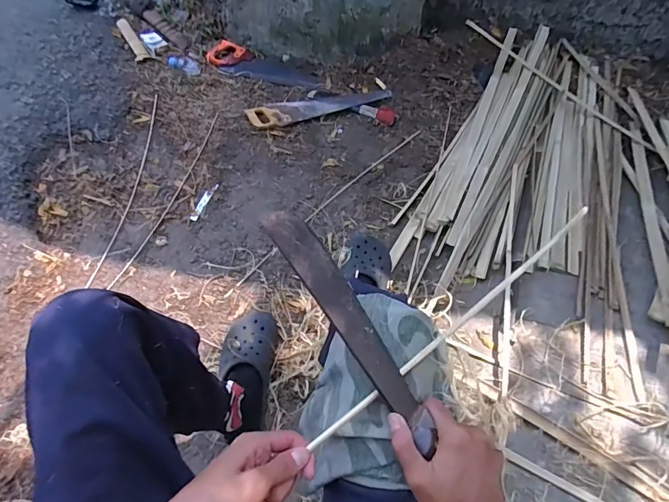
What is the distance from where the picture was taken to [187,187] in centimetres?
131.8

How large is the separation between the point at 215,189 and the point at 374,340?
100.4 centimetres

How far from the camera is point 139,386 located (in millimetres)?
461

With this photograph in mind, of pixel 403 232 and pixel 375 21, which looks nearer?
pixel 403 232

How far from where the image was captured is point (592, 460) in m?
0.876

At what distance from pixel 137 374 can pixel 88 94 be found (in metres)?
1.332

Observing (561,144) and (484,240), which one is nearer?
(484,240)

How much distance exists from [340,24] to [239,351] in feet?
4.277

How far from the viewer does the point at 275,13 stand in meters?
1.627

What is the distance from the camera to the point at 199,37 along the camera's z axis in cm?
170.3

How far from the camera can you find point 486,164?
1362 mm

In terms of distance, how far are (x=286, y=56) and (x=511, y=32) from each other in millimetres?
947

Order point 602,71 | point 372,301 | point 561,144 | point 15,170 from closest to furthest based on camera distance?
point 372,301, point 15,170, point 561,144, point 602,71

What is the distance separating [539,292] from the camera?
1.151 metres

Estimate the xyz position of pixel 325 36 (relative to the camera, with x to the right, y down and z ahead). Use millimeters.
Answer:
(-35, -836, 1667)

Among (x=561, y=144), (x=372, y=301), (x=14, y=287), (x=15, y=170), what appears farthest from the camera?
(x=561, y=144)

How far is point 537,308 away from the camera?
112.0cm

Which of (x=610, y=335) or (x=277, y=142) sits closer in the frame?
(x=610, y=335)

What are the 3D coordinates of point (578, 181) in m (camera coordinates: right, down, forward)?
(0.802, -0.229, 1.404)

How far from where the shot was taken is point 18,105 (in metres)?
1.345

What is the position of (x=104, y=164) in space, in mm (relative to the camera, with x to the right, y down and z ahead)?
(-719, -271, 1336)

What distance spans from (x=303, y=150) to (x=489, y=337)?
835 mm

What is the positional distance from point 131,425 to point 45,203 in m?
1.021
